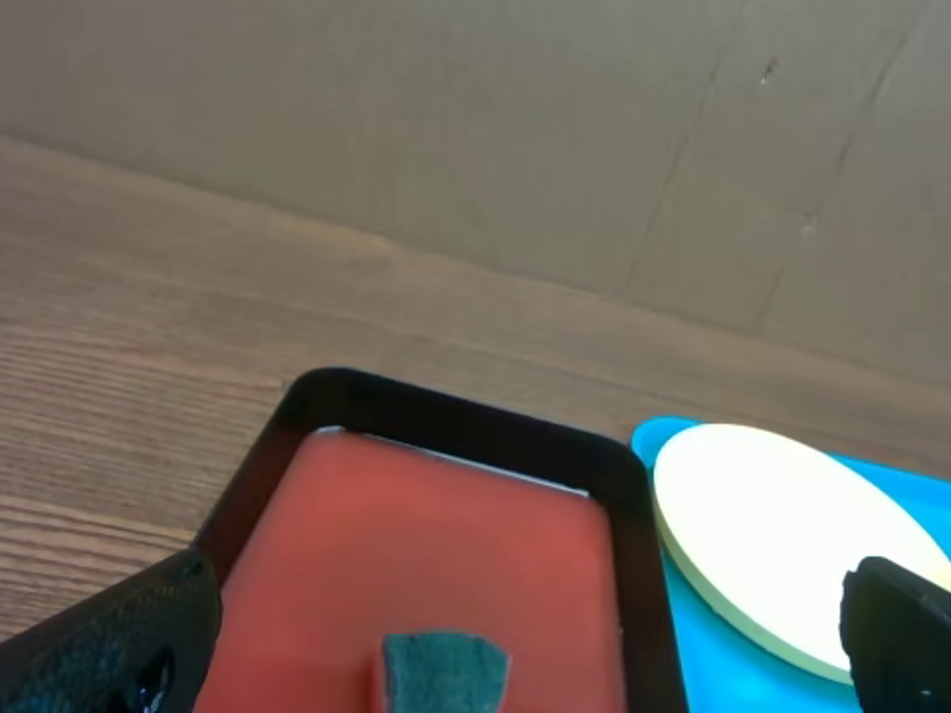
fingertips to the sponge at 440,670, forward component along the tool axis only, in m? 0.082
Where does the sponge at 440,670 sit laterally compared with the fingertips, in m? Use signs: + is right. -0.032
